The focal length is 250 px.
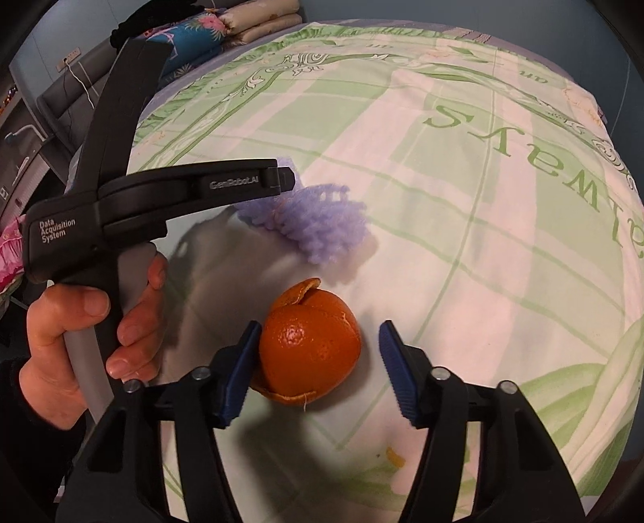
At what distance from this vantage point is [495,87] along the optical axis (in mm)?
232

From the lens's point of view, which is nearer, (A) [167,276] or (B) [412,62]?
(A) [167,276]

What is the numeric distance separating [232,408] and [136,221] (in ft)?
0.248

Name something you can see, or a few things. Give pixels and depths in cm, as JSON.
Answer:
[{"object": "orange peel", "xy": [310, 350], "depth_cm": 9.5}, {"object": "sheet", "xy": [442, 241], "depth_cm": 15.2}]

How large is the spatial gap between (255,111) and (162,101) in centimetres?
67.4

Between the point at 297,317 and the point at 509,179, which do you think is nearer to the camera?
the point at 297,317

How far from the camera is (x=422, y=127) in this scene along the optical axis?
211 millimetres

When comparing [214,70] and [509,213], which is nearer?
[509,213]

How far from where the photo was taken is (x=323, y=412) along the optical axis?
0.114 m

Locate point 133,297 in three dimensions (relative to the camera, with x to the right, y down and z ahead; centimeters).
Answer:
(-9.7, 1.9, 10.0)

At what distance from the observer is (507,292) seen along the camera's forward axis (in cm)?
12.3

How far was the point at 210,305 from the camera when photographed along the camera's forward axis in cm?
16.0

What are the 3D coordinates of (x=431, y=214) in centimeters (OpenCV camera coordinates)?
(7.9, -3.4, 16.3)

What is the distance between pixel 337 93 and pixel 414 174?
19.4 cm

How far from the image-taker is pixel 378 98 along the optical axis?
0.253 m

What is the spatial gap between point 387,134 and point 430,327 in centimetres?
18.6

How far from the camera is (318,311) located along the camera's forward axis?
0.336 feet

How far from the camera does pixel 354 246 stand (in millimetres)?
161
